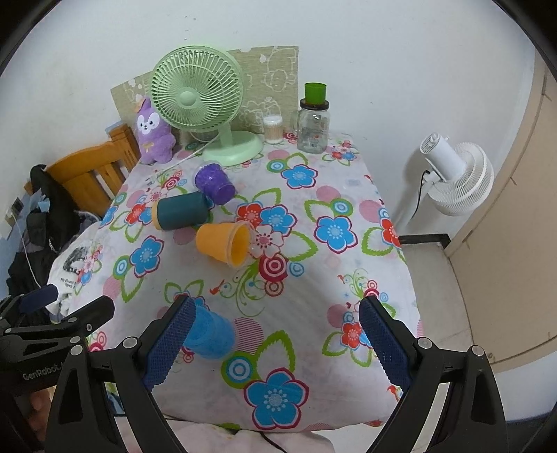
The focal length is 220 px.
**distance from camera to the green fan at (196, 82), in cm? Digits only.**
30.9

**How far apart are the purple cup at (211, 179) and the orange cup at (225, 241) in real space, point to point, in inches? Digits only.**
6.6

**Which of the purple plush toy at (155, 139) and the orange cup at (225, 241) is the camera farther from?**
purple plush toy

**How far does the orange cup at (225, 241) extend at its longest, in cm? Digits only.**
9.0

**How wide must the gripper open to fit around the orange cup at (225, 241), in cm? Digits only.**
6.0

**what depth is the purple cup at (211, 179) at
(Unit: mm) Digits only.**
406

